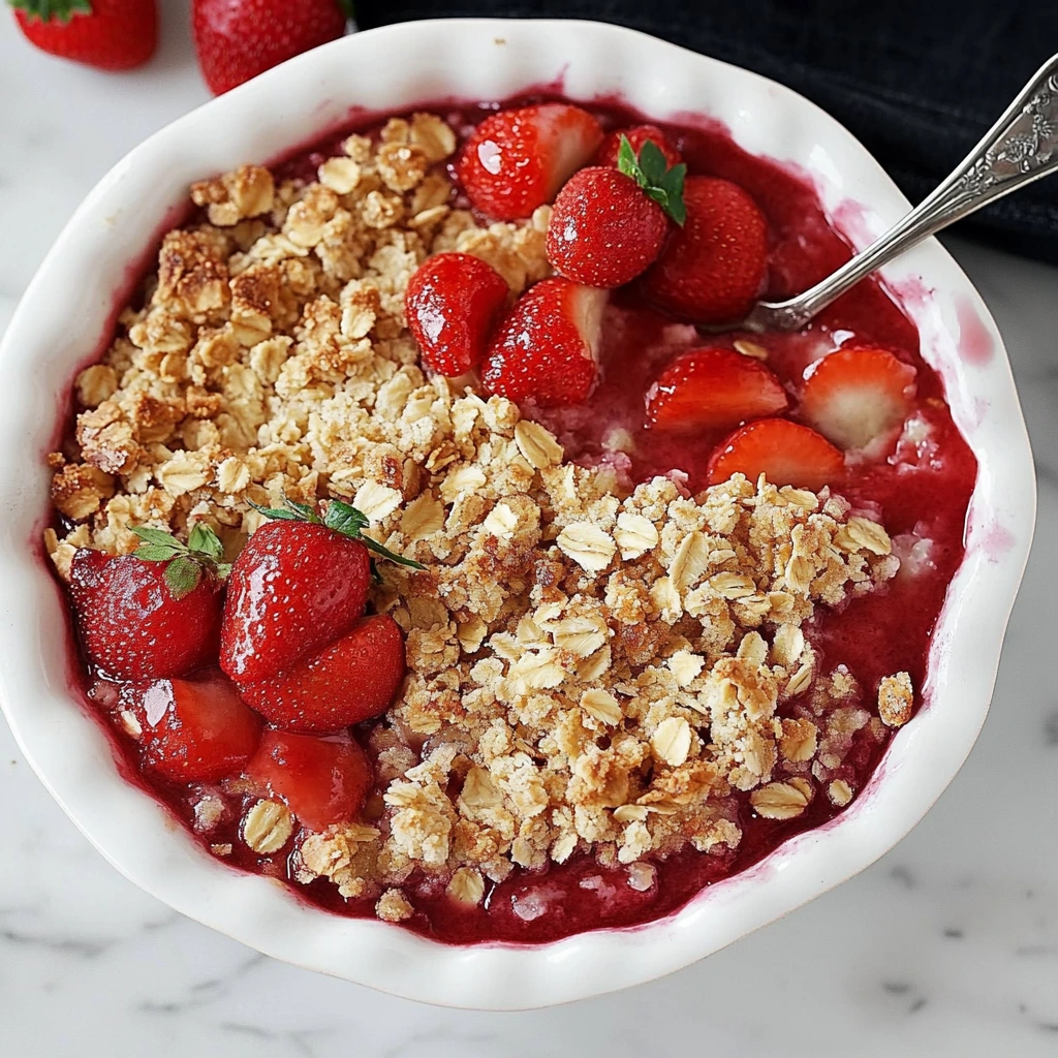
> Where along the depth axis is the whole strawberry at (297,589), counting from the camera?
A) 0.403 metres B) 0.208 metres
A
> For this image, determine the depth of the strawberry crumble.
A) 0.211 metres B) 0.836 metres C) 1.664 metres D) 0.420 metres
D
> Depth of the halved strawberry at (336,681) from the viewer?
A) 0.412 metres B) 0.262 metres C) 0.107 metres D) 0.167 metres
A
